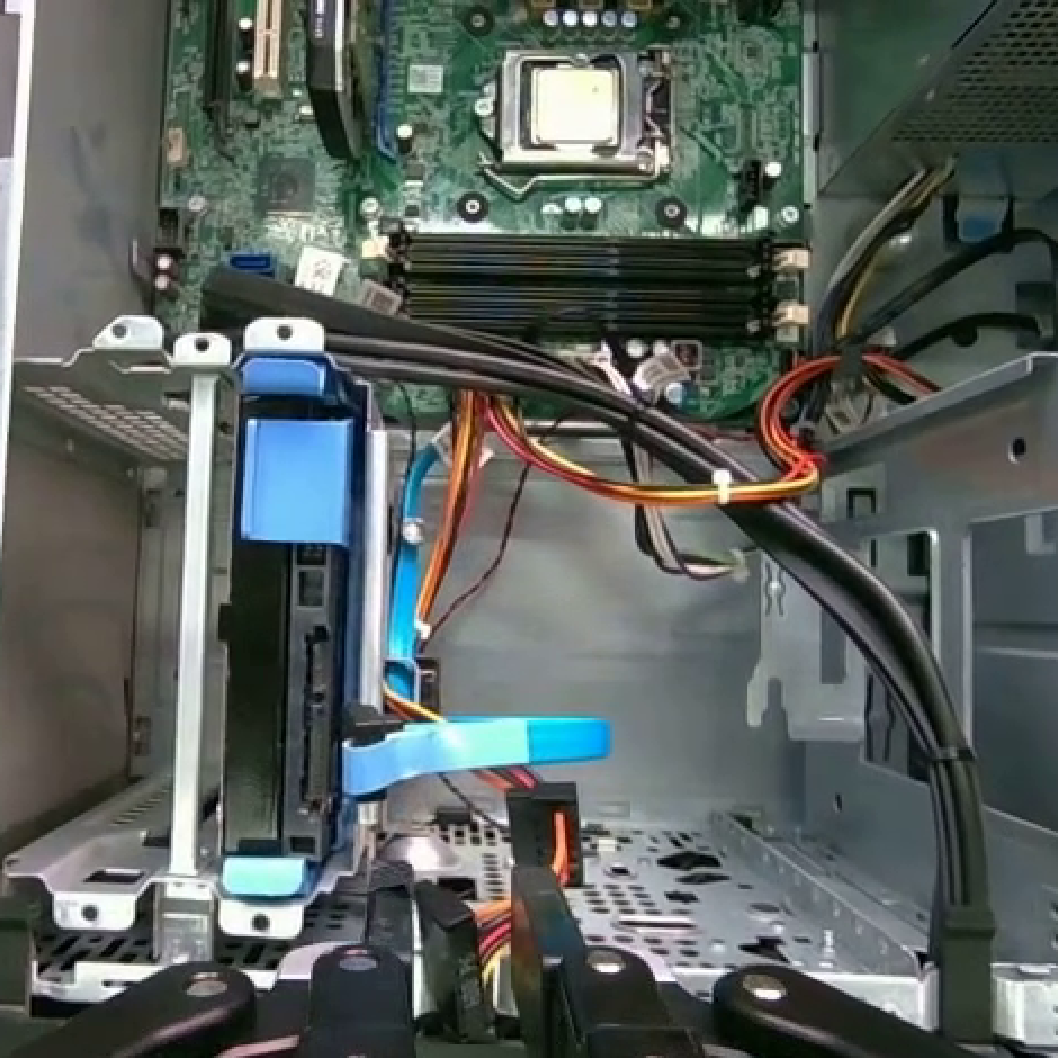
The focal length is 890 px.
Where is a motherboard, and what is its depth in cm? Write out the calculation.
Location: (559, 174)
Endpoints: (160, 210), (802, 210)
Apparent size = 802 - 160 = 642 px
True size ~ 23.9 cm
Depth = focal length * true size / apparent size = 890 * 23.9 / 642 = 33.1 cm
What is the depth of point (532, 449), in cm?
26.4
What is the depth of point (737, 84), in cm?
33.6
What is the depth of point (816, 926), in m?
0.222
